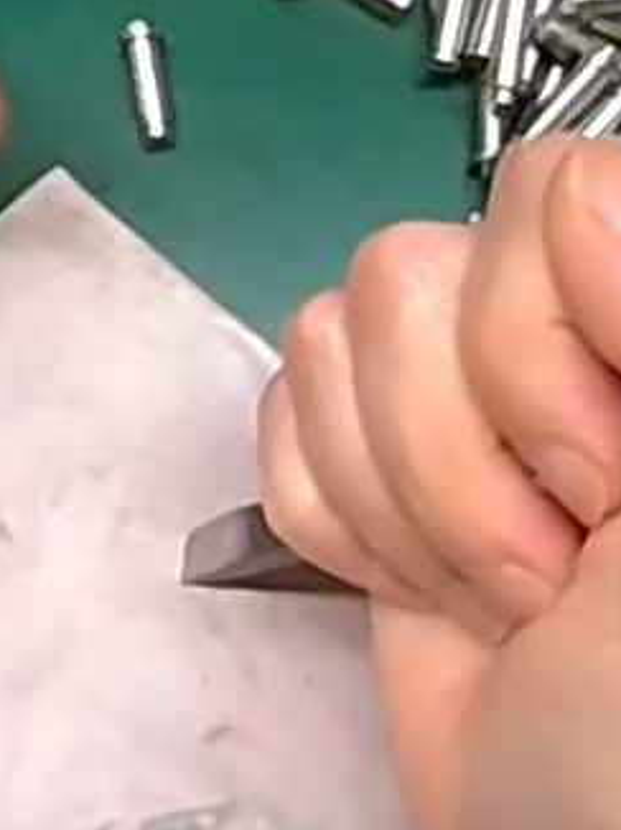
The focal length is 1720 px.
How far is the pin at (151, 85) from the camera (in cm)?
28.3
